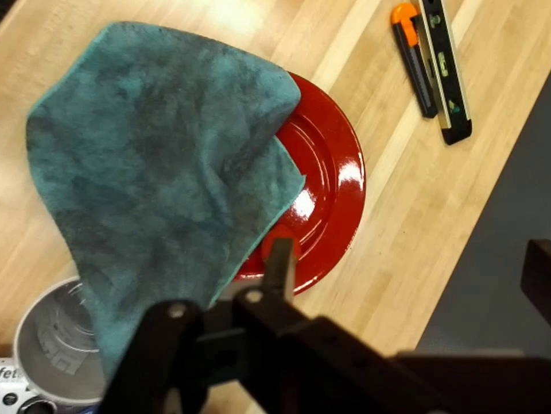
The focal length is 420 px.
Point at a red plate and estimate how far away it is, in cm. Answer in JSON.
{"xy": [316, 134], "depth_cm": 48.5}
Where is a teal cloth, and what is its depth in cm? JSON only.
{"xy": [168, 179], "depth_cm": 40.5}
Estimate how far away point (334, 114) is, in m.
0.48
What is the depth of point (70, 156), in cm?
36.8
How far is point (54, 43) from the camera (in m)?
0.38
